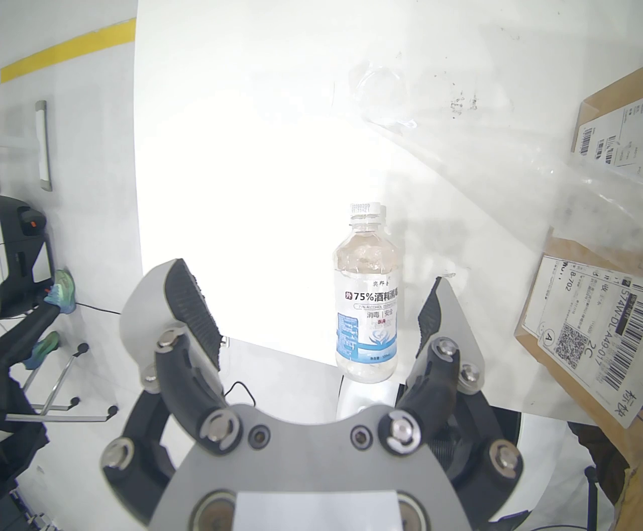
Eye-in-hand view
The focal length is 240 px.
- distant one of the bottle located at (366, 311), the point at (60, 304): the point at (60, 304)
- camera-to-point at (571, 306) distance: 7 in
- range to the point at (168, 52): 11 in
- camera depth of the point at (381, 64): 9 in
